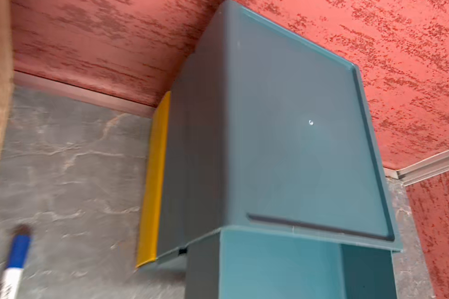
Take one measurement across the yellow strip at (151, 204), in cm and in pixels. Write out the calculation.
Physical size ≈ 19.7 cm
Edges: (146, 263), (161, 101)
Size in the image = √((161 - 146)² + (263 - 101)²) = 163 px
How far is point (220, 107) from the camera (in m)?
0.24
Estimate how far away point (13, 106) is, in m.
0.38
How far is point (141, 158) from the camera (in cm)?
43.2
